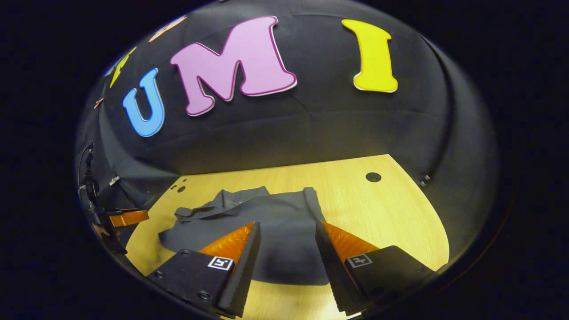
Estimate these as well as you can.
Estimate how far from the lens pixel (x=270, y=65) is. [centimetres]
28.8 centimetres
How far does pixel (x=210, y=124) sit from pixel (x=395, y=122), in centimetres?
66.4 centimetres
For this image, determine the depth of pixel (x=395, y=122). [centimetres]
39.3 centimetres
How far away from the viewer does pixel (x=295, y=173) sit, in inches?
21.8 inches
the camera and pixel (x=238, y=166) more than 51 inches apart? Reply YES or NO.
NO
